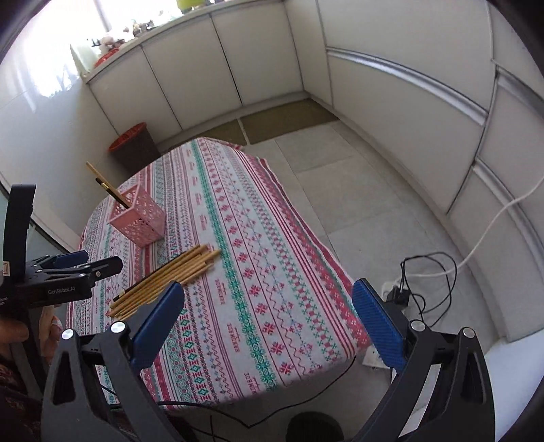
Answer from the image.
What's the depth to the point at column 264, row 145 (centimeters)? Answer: roughly 94.4 cm
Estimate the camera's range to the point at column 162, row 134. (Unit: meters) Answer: roughly 1.104 m
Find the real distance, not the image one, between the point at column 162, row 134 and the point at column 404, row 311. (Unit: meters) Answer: roughly 1.444 m
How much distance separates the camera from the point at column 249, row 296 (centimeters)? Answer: roughly 27.1 cm
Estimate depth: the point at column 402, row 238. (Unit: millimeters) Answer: roughly 518 mm
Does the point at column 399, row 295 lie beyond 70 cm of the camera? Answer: no
